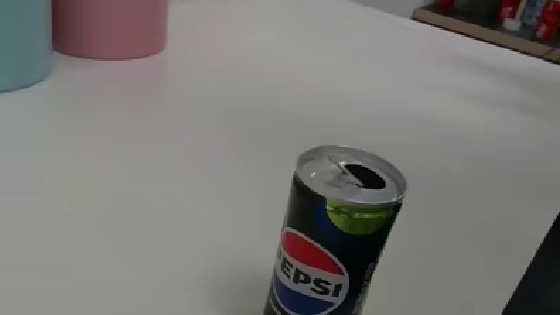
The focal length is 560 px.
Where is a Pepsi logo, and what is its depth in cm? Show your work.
Position in the image: (328, 259)
Edge pixels: (275, 263), (344, 297)
Apparent size = √((344 − 275)² + (297 − 263)²) = 77 px
Physical size ≈ 3.8 cm
Distance = focal length × physical size ÷ apparent size = 560 × 3.8 ÷ 77 = 27.6 cm
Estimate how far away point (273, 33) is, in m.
0.790
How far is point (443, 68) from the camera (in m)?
0.763
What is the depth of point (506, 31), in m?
1.549
